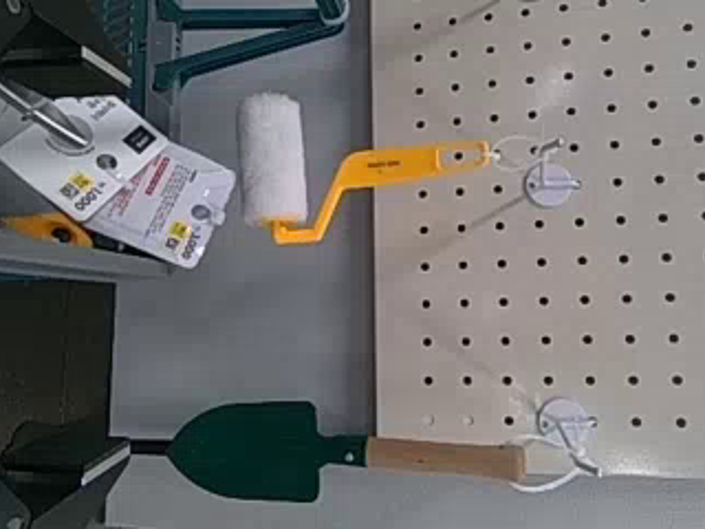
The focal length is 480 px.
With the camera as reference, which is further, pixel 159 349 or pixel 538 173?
pixel 159 349

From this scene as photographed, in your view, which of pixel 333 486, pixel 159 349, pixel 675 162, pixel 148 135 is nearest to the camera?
pixel 148 135

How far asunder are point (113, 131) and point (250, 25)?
105 millimetres

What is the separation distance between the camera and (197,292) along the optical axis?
444 millimetres

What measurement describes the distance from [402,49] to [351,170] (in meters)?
0.16

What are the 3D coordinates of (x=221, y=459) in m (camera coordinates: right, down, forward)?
(-0.081, 0.121, 0.294)

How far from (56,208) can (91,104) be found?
6.6 cm

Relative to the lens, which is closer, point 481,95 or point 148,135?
point 148,135

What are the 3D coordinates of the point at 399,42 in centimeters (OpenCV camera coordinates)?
(4.0, -18.7, 40.0)

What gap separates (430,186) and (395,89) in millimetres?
89

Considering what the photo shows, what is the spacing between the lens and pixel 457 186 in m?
0.38

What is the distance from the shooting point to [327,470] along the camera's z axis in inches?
15.76

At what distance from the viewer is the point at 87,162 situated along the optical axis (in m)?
0.27

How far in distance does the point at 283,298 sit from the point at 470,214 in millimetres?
177

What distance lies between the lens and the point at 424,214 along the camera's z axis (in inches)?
14.85

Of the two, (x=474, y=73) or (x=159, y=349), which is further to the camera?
(x=159, y=349)

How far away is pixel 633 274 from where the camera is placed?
341 mm

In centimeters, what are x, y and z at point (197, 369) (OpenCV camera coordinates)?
(-14.1, 9.5, 43.4)

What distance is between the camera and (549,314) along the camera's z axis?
0.35 meters

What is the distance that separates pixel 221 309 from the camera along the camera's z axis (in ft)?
1.43

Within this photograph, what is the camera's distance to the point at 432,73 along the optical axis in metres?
0.39

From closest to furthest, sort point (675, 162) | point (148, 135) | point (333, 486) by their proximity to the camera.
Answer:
point (148, 135) < point (675, 162) < point (333, 486)
